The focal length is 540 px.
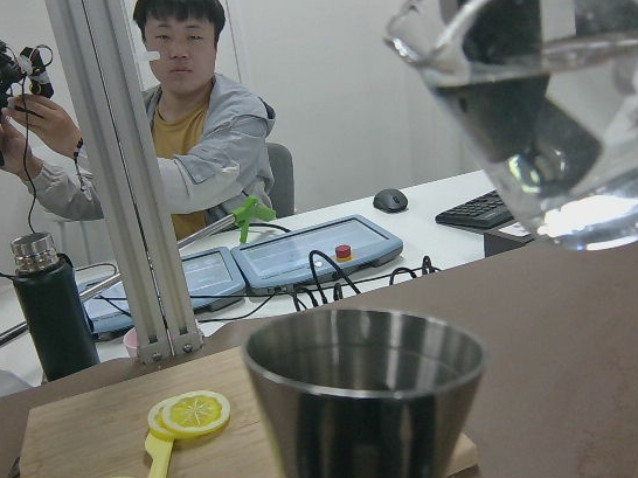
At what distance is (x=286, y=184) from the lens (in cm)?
165.6

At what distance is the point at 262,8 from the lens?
235.3cm

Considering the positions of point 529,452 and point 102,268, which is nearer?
point 529,452

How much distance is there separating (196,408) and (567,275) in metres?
0.46

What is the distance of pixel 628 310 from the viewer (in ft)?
1.85

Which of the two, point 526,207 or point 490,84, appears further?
point 526,207

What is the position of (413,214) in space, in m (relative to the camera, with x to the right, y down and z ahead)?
(0.212, -0.055, 1.229)

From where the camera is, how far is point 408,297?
652mm

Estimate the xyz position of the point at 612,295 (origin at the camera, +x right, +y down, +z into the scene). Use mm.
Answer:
(319, 61, 597)

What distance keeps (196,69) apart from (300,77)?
53.49 inches

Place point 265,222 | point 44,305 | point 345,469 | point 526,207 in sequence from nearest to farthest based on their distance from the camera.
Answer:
1. point 345,469
2. point 526,207
3. point 44,305
4. point 265,222

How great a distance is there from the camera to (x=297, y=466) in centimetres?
19.1

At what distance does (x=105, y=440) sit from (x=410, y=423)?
0.38 meters

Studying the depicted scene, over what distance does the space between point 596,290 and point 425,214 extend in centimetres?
62.0

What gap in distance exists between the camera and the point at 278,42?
7.930ft

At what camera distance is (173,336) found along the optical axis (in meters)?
0.58

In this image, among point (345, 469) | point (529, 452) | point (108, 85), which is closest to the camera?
point (345, 469)

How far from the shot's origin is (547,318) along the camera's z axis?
0.57 meters

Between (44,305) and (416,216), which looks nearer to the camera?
(44,305)

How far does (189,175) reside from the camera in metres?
1.17

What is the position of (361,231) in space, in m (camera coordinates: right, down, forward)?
(0.085, -0.014, 1.091)

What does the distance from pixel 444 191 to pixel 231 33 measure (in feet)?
4.65

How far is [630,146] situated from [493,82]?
0.150 ft
